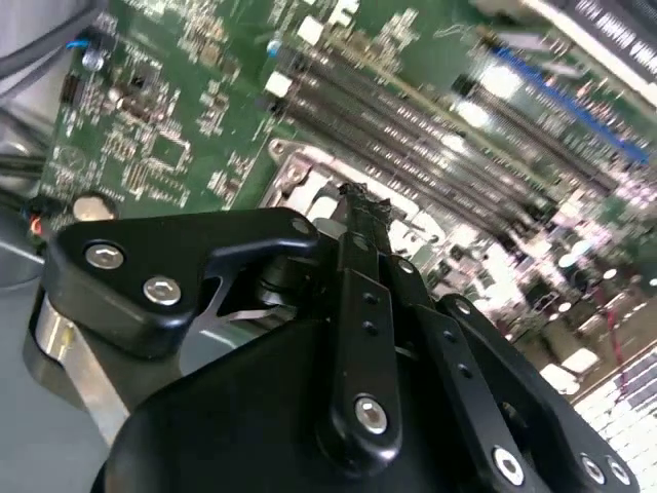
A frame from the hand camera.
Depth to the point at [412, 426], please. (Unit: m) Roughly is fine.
0.07 meters.
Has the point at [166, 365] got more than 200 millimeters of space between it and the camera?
No.
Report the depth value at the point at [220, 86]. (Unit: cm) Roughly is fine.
18 centimeters.
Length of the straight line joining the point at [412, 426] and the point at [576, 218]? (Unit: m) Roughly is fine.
0.18 meters.
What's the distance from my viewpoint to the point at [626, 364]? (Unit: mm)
212 millimeters.
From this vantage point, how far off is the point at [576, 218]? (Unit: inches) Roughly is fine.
8 inches.
